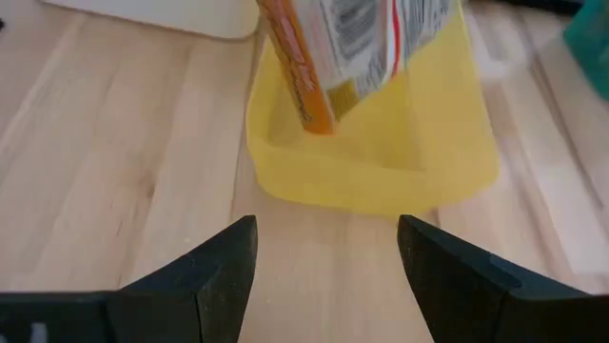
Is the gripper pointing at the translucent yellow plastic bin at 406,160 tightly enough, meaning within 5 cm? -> no
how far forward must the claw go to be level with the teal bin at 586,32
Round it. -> approximately 25 cm
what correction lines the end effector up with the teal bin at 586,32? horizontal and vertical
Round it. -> 28 cm to the right, 8 cm up
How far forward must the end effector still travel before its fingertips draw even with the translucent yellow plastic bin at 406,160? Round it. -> approximately 12 cm
